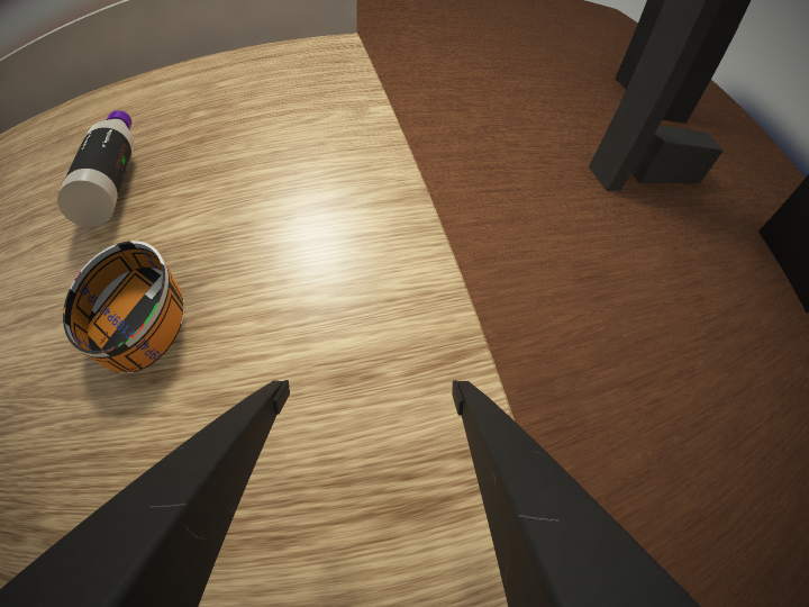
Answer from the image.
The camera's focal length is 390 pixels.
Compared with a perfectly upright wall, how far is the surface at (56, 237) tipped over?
Around 90°.
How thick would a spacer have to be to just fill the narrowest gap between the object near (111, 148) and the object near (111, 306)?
Around 68 millimetres.
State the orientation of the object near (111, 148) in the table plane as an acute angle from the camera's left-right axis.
Around 75°.
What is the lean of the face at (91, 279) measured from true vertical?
Around 2°.
